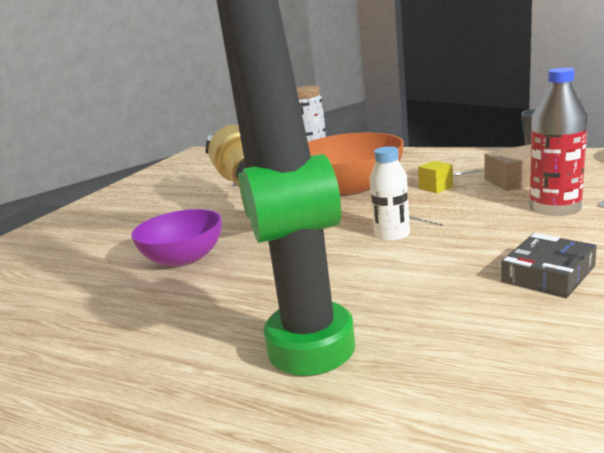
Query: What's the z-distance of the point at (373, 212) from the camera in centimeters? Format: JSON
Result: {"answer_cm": 77.3}
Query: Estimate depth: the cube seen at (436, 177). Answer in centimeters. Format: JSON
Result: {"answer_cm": 89.9}
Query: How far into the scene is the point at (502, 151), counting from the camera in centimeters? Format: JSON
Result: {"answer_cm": 92.3}
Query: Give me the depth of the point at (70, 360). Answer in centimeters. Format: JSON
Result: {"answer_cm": 59.3}
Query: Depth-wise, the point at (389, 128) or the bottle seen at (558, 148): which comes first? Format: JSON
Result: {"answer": "bottle seen at (558, 148)"}
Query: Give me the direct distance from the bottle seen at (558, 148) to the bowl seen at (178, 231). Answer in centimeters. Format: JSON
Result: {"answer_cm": 52.7}
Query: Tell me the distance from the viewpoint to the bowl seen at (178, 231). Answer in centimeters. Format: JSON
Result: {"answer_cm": 83.8}
